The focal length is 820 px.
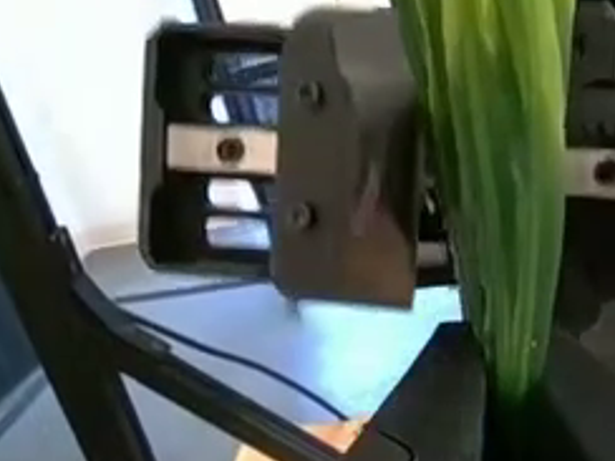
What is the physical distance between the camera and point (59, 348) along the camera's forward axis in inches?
22.52

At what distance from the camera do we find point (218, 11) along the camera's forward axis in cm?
297.3

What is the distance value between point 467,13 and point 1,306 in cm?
302.8

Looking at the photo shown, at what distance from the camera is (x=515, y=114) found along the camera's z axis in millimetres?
88

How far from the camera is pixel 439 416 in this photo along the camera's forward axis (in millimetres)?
75

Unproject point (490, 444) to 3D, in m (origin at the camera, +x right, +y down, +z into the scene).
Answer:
(0.018, 0.021, 0.077)

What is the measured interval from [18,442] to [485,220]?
286.5cm

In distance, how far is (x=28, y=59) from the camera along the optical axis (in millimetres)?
3435

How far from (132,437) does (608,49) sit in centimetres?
50.3

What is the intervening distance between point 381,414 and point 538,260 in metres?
0.026

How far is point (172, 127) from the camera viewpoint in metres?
0.185

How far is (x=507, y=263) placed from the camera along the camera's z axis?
9.0cm

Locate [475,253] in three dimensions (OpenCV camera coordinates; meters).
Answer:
(0.019, 0.003, 0.092)

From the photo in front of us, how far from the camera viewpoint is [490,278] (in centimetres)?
9.1

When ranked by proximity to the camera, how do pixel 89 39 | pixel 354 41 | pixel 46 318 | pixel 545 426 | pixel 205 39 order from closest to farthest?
pixel 545 426
pixel 354 41
pixel 205 39
pixel 46 318
pixel 89 39

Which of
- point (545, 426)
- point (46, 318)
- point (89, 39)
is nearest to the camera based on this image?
point (545, 426)

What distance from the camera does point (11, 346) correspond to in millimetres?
2954

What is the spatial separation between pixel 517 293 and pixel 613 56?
108 millimetres

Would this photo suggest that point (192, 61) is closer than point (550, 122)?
No

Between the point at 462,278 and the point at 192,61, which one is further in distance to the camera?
the point at 192,61

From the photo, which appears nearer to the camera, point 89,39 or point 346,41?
point 346,41

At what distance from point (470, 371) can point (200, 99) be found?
0.118 m

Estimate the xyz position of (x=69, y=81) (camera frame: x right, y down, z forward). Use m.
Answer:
(-0.938, -0.602, 3.480)
